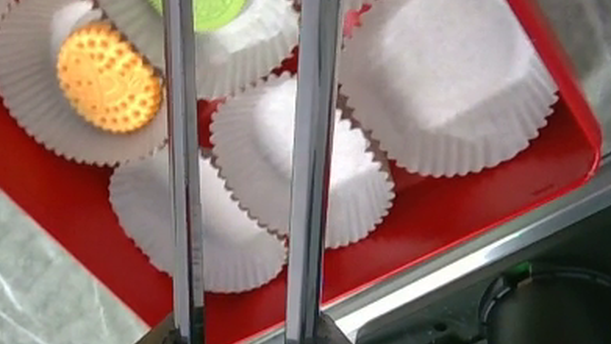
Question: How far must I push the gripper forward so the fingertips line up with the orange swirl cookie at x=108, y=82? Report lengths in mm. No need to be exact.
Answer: 146 mm

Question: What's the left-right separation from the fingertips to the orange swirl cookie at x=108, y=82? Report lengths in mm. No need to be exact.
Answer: Left 67 mm

